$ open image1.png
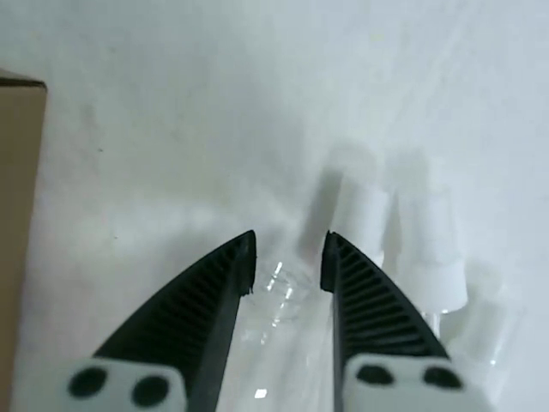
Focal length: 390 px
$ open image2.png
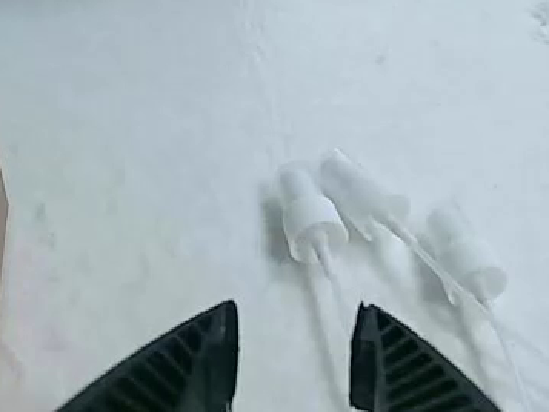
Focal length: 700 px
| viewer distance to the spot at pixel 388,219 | 32.5 cm |
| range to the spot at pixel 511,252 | 32.9 cm |
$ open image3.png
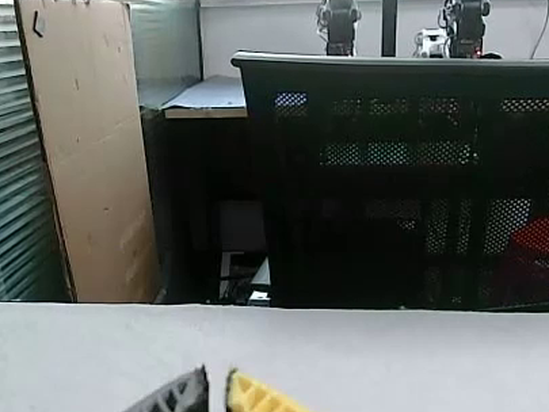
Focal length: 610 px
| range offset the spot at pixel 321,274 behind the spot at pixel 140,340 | 28.1 cm |
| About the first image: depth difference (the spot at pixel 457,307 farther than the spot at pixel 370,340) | 6.1 cm |
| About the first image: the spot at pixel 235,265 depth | 12.0 cm |
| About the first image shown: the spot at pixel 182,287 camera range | 10.7 cm |
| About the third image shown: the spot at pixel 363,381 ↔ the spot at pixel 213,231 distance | 123.2 cm |
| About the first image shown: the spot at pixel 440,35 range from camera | 13.0 cm |
